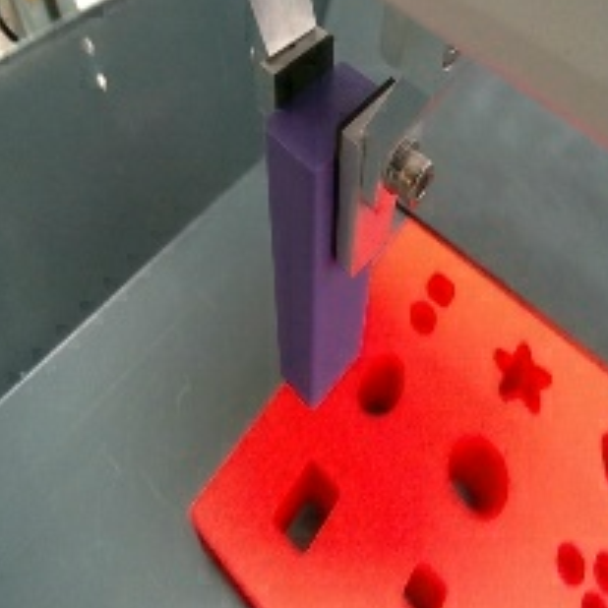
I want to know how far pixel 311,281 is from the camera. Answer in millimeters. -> Approximately 150 millimeters.
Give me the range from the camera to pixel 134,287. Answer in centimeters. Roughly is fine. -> Its depth is about 39 centimeters.
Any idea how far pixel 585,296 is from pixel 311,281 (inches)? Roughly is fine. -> Straight line: 12 inches.
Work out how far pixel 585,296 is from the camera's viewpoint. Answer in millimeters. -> It's 359 millimeters away.
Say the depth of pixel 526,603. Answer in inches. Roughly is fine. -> The depth is 9 inches.
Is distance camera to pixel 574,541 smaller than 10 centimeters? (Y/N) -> N
